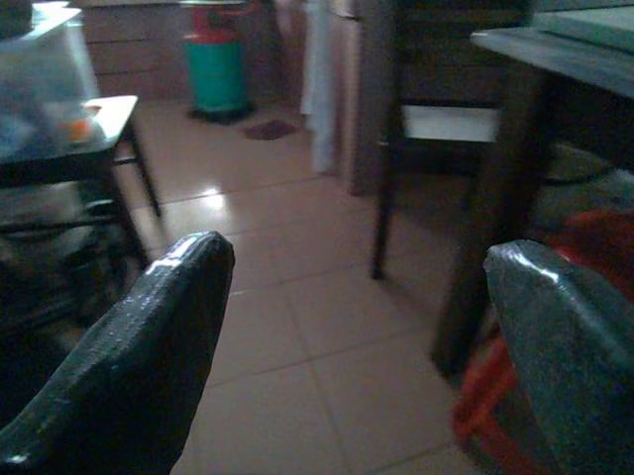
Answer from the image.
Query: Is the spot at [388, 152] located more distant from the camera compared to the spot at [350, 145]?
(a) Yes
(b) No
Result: b
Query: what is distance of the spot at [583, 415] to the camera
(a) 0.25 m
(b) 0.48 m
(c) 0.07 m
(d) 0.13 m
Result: c
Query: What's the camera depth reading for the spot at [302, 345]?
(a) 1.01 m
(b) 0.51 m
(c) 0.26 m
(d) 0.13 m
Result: a
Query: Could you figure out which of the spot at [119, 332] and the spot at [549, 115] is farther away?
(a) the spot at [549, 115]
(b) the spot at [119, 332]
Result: a
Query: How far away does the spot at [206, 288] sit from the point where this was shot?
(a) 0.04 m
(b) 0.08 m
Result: b
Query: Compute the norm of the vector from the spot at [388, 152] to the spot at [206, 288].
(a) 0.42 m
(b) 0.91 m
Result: b
